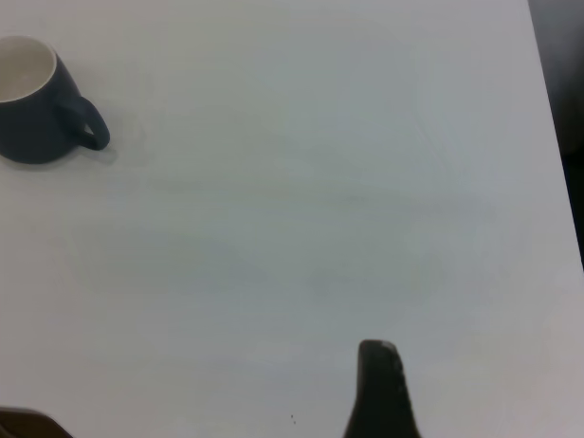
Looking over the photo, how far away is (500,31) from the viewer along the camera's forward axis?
65.8 centimetres

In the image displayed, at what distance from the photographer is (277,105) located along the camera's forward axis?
23.57 inches

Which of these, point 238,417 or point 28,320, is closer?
point 238,417

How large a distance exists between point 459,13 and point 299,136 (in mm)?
255

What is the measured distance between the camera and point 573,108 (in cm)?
101.9

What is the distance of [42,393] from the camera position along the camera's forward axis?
0.453 metres

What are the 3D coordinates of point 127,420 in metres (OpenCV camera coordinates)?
(-0.127, 0.155, 0.445)

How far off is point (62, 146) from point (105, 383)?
9.02 inches

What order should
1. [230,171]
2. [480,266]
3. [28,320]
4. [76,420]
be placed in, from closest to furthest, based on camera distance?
[76,420] → [28,320] → [480,266] → [230,171]

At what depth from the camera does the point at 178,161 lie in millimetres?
562

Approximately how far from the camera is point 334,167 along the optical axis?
56.4cm

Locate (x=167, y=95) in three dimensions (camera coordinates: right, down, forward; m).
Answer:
(-0.130, -0.129, 0.601)

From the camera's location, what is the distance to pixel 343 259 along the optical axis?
516 millimetres

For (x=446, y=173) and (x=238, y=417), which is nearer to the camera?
(x=238, y=417)

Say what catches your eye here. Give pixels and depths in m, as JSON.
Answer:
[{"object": "grey cup", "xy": [28, 103], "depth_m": 0.486}]

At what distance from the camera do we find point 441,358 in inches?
18.68

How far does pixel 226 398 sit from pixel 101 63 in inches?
15.04

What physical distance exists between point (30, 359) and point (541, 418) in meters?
0.407
